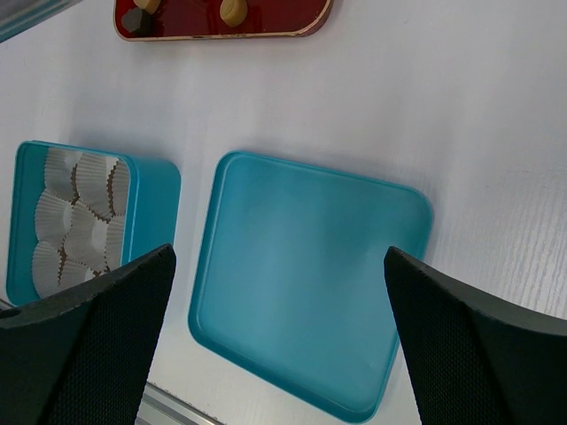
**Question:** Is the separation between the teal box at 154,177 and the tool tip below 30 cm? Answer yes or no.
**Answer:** Yes.

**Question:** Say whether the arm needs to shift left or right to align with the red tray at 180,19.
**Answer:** Left.

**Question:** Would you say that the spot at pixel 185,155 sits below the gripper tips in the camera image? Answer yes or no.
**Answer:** No.

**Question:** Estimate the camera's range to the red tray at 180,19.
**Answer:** 33.8 cm.

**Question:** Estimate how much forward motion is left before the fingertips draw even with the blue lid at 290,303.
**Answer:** 4.7 cm.

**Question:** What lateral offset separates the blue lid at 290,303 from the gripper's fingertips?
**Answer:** 0.7 cm to the right.

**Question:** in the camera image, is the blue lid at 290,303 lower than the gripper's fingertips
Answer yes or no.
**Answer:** Yes.

